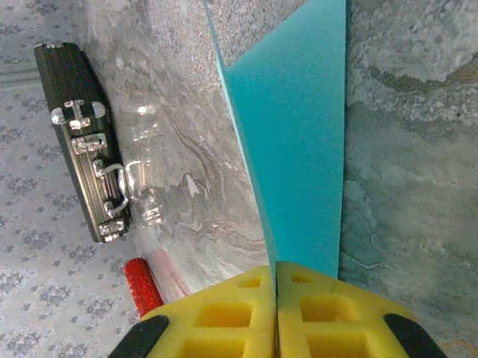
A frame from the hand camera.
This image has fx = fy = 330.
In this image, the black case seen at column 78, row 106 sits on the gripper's left.
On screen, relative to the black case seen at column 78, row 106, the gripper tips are lower.
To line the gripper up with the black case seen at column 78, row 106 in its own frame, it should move 25.1 centimetres left and 5.4 centimetres down.
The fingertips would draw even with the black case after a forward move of 34.3 centimetres.
